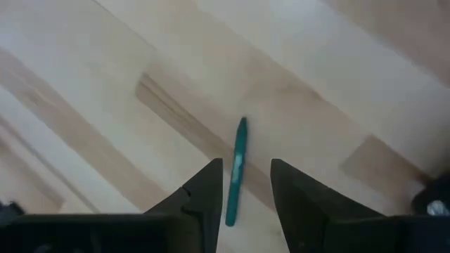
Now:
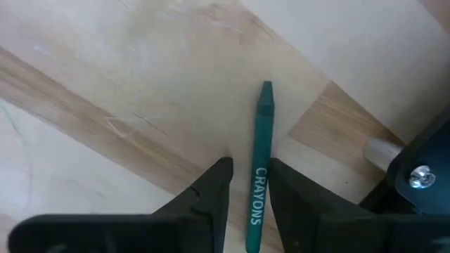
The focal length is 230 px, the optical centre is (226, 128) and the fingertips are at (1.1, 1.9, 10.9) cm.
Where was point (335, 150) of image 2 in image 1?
[376, 183]
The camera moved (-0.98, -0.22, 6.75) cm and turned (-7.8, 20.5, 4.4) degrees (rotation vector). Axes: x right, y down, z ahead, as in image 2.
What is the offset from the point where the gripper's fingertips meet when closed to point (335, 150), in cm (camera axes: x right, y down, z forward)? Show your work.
In image 1: (376, 183)
Lens distortion: small
Corrected for the turn = (376, 183) rotated by (7.8, -20.5, -4.4) degrees = (278, 138)
Disparity in x = 278 - 335 = -57 px
Pixels from centre = 278 - 226 = 52 px
Depth = (focal length * move right - pixels from centre * move ahead) / disparity = (230 * (-0.98) - 52 * 6.75) / (-57) = (-225.4 - 351) / (-57) = -576.4 / (-57) = 10.1 cm
Right of the camera = (x - centre x) * depth / focal length = (335 - 226) * 10.1 / 230 = 4.8 cm
Down from the camera = (y - centre y) * depth / focal length = (150 - 128) * 10.1 / 230 = 1.0 cm
From the fingertips = (right, down, depth) - fingertips = (4.8, 1.0, 10.1) - (1.1, 1.9, 10.9) = (3.7, -0.9, -0.8) cm
Between the fingers? maybe
